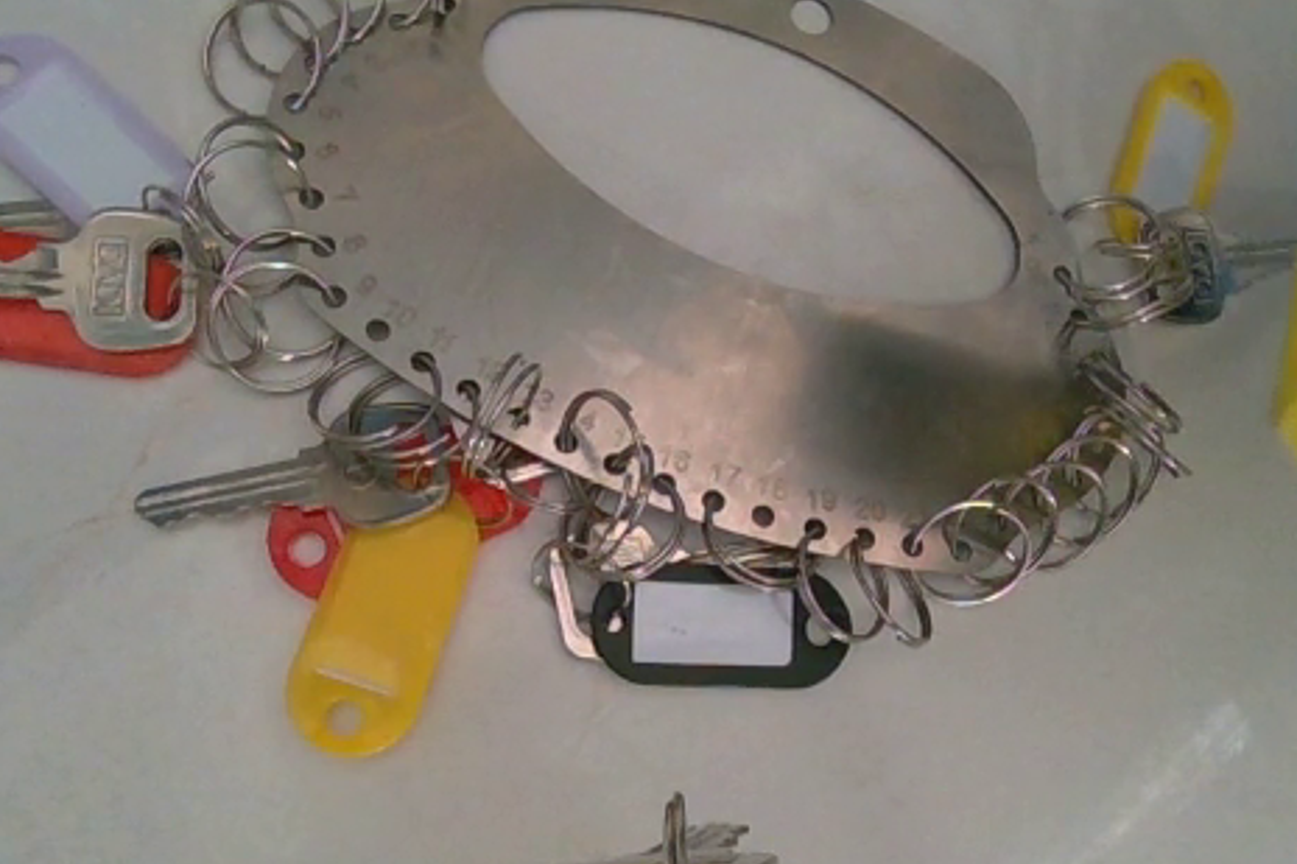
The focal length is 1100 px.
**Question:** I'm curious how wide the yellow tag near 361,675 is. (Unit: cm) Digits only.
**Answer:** 2.1

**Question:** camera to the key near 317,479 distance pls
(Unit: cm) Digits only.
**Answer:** 18.6

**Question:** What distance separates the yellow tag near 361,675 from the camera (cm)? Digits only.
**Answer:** 18.1

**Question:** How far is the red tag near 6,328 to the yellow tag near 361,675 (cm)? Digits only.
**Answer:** 8.3

